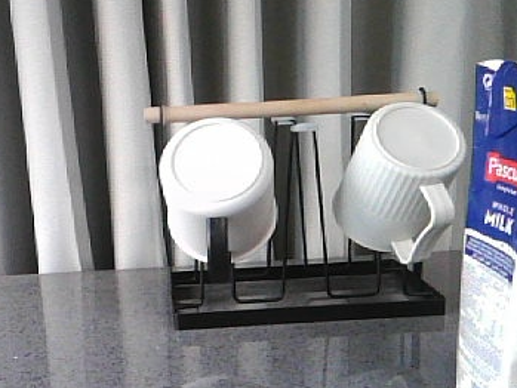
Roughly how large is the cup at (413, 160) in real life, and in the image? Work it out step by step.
Physical span ≈ 11.8 cm
Edges: (375, 249), (436, 110)
Apparent span = √((436 - 375)² + (249 - 110)²) = 152 px
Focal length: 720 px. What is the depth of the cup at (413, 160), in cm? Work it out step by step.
Depth = focal length × physical span / apparent span = 720 × 11.8 / 152 = 55.9 cm
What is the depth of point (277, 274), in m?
0.712
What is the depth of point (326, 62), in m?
0.723
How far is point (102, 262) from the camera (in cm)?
80.5
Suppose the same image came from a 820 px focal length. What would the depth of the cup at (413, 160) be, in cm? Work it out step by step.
Depth = focal length × physical span / apparent span = 820 × 11.8 / 152 = 63.7 cm
